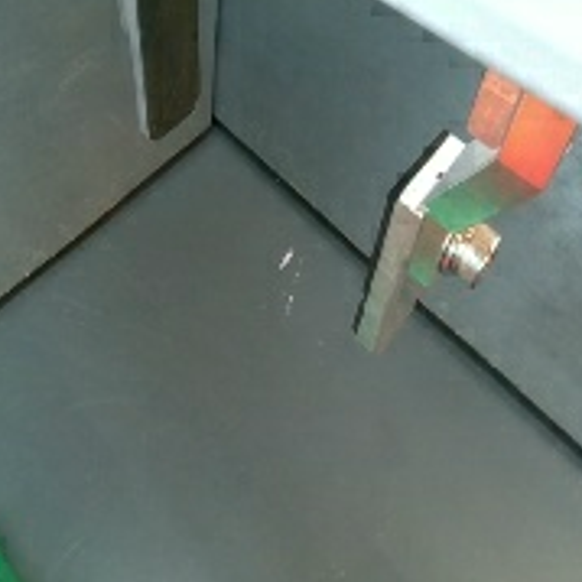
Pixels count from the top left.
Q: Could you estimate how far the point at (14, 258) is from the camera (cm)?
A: 33
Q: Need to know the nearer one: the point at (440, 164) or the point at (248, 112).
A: point at (440, 164)
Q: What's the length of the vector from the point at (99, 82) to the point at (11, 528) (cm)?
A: 24
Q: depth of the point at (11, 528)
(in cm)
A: 27
